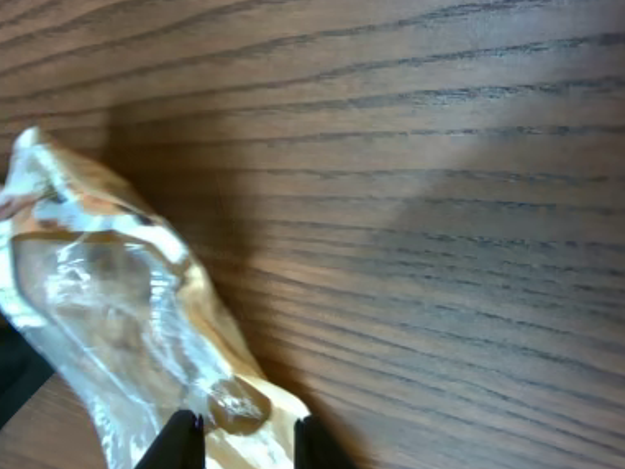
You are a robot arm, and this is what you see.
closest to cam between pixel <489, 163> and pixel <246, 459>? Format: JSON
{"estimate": "pixel <489, 163>"}
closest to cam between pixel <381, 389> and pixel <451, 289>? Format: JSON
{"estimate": "pixel <451, 289>"}
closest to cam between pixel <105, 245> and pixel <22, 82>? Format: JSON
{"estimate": "pixel <105, 245>"}
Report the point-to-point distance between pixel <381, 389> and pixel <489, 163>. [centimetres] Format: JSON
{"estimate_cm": 8.1}
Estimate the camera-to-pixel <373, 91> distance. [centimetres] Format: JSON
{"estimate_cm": 13.4}
